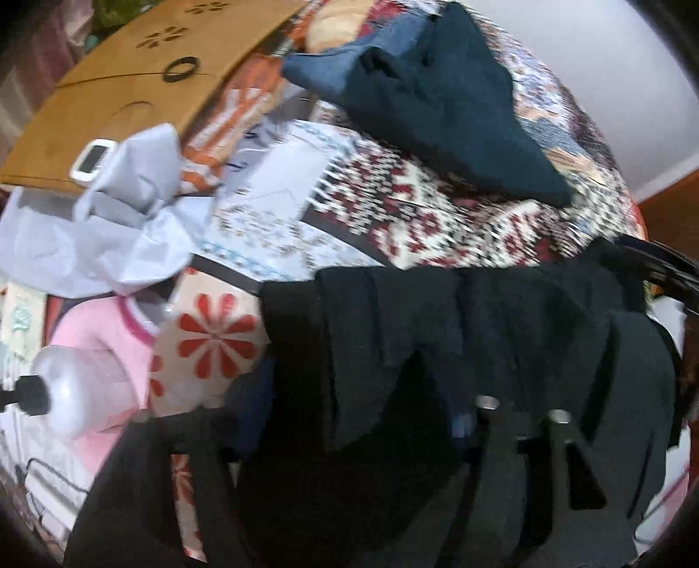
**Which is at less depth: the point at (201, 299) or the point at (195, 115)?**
The point at (201, 299)

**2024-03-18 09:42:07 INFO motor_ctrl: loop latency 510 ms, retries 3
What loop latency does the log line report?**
The log line reports a loop latency of 510 ms.

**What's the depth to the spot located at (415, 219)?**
18.3 cm

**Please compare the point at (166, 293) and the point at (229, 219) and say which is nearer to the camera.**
The point at (229, 219)

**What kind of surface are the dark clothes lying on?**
They are lying on a mix of patterned fabrics with floral and other printed designs.

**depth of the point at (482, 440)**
6.3 cm

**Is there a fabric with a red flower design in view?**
Yes, on the left side.

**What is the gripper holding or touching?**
The gripper appears to be at a piece of black fabric, which looks like a garment.

